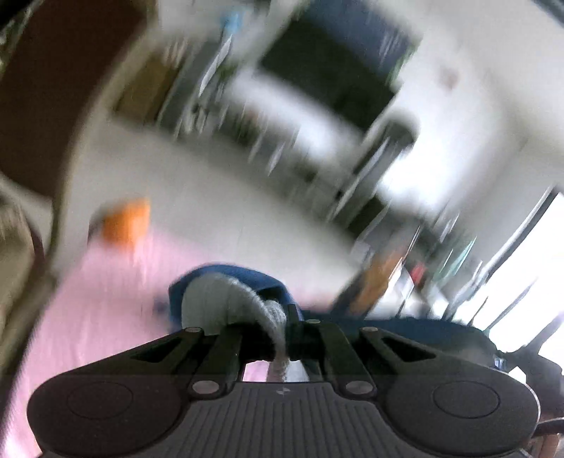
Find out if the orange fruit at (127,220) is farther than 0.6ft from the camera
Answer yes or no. Yes
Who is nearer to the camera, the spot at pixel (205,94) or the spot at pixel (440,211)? spot at pixel (205,94)
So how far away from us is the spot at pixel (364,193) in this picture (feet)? 7.9
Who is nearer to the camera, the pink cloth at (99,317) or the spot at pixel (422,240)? pink cloth at (99,317)
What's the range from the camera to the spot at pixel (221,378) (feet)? 0.2
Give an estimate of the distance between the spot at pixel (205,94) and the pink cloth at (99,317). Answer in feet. 6.8
